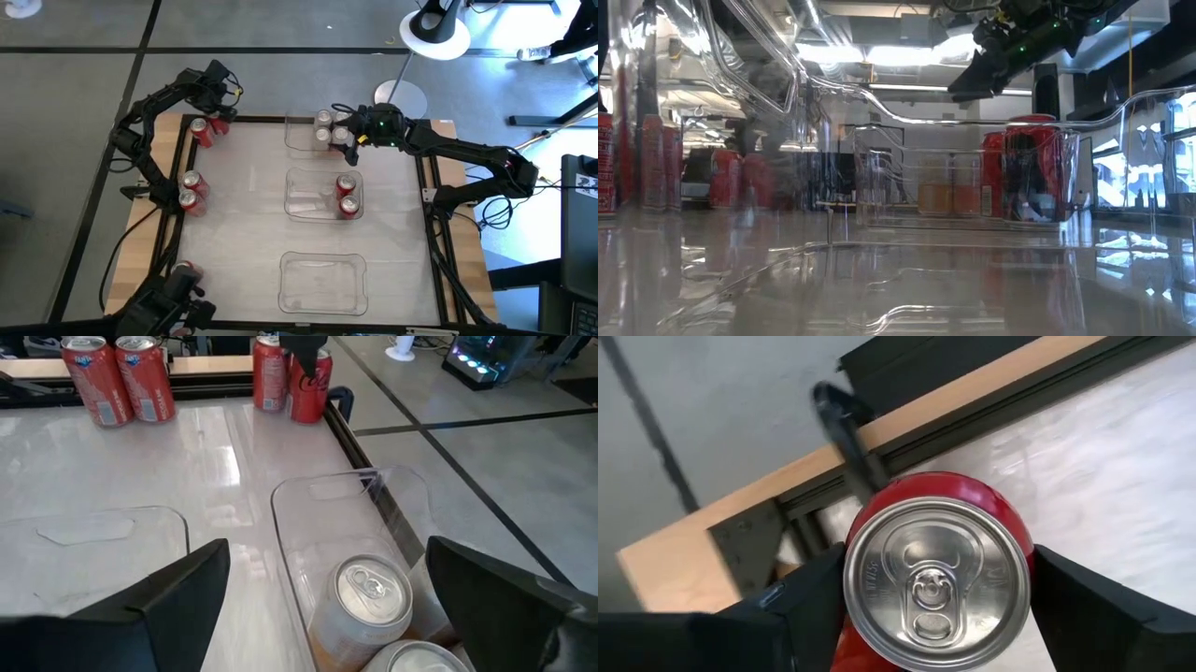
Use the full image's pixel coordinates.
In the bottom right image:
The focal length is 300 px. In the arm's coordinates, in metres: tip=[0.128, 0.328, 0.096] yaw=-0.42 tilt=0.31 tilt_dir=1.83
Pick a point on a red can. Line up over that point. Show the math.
Red can: at (936, 580)
Where the gripper would land: (927, 559)
Offset right in the picture: about 0.005 m
Offset up in the picture: about -0.001 m
Picture right, in the arm's axes = (cos(yaw), sin(yaw)) = (cos(-0.42), sin(-0.42)) = (0.913, -0.408)
Picture up, in the arm's axes = (-sin(yaw), cos(yaw)) = (0.408, 0.913)
Move = offset right * picture right + offset up * picture up = 0.005 * (0.913, -0.408) + (-0.001) * (0.408, 0.913) = (0.004, -0.003) m
Goal = tip + move = (0.128, 0.328) + (0.004, -0.003) = (0.132, 0.325) m
Distance to move = sqrt(0.004^2 + (-0.003)^2) = 0.005 m
Already lined up (within 0.02 m)? 0.005 < 0.02, so yes
